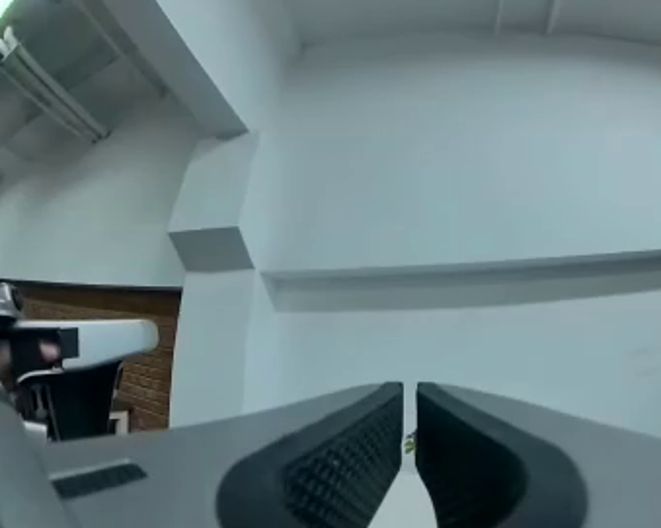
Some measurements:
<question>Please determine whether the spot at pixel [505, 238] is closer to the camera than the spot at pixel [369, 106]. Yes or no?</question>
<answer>yes</answer>
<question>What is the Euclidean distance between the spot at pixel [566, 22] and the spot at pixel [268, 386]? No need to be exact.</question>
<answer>roughly 110 in</answer>
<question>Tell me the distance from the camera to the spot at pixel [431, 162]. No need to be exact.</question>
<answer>roughly 48 in</answer>
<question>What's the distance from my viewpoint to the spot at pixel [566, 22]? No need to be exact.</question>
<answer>roughly 46 in</answer>
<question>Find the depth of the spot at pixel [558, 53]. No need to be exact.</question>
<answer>roughly 47 in</answer>
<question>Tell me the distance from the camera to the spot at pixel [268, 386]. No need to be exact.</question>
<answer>roughly 51 in</answer>
